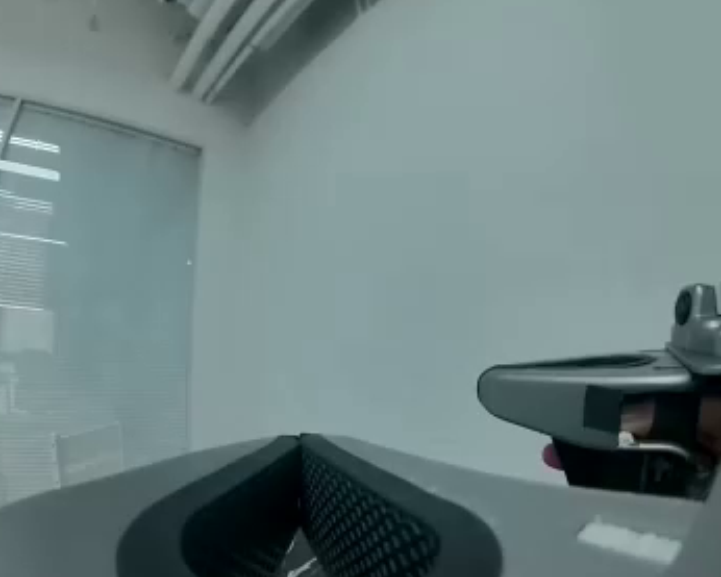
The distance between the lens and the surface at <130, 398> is 122.7 centimeters.
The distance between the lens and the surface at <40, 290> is 96.9 centimeters.
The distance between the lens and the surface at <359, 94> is 119.5 centimeters.
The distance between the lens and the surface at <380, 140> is 110.4 centimeters.
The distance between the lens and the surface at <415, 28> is 100.4 centimeters.
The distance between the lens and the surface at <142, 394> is 127.5 centimeters.
